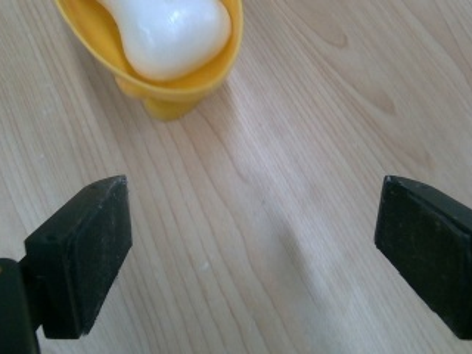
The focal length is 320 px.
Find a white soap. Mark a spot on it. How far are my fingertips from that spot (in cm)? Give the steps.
Where the fingertips would meet: pixel (253, 195), depth ≈ 11.2 cm
White soap: pixel (174, 31), depth ≈ 13.5 cm
Ahead = object depth - fingertip depth = 13.5 - 11.2 = 2.3 cm
Right of the fingertips ≈ -3.1 cm
Down from the fingertips ≈ -6.8 cm
Distance = √(ahead² + right² + down²) = √(2.3² + (-3.1)² + (-6.8)²) = 7.8 cm
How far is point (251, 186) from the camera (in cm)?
17.3
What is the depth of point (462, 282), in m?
0.066
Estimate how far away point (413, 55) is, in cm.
19.1
